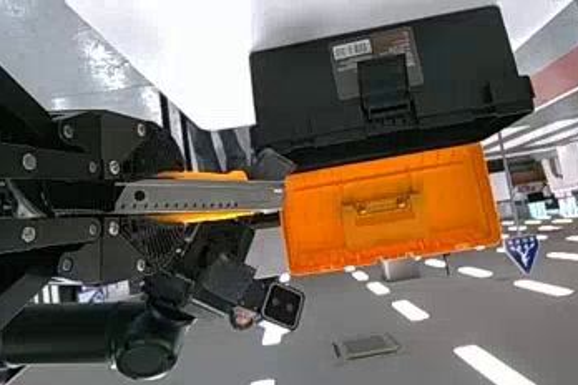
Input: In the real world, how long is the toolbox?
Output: 32.8 centimetres
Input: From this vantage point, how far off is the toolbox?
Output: 44.5 centimetres
